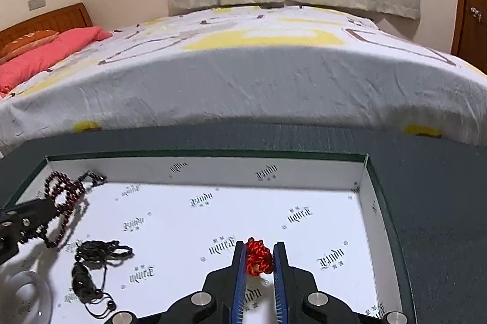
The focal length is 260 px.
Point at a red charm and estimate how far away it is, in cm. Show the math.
Pixel: (259, 257)
Opposite edges: (259, 240), (259, 274)
Span in the image = 274 − 240 = 34 px
Real span ≈ 1.7 cm
Depth = focal length × real span / span in the image = 260 × 1.7 / 34 = 13.0 cm
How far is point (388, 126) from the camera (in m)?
0.330
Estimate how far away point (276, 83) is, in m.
0.326
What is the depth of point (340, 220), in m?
0.178
